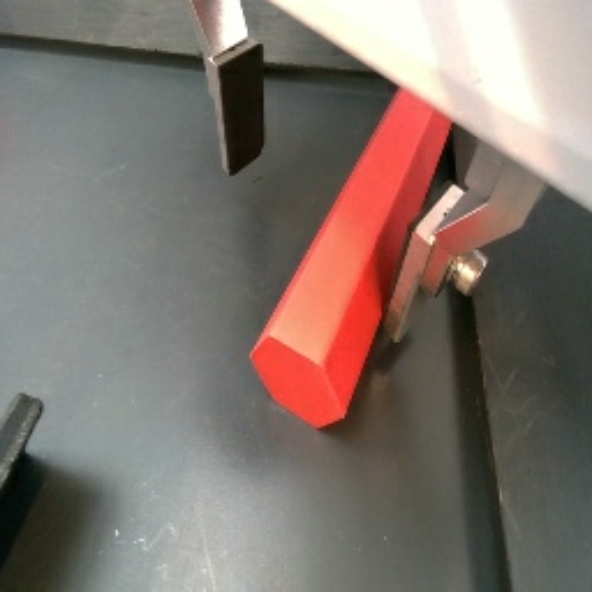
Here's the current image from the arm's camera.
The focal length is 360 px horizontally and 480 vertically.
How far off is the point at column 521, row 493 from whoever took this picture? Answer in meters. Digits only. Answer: 0.095
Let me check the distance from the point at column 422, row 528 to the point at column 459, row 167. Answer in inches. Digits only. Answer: 5.0
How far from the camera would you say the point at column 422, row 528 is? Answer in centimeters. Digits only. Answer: 10.5
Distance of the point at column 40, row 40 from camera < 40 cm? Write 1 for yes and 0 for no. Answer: 1
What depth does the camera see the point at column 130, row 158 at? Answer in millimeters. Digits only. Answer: 199
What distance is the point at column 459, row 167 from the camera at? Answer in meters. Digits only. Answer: 0.172
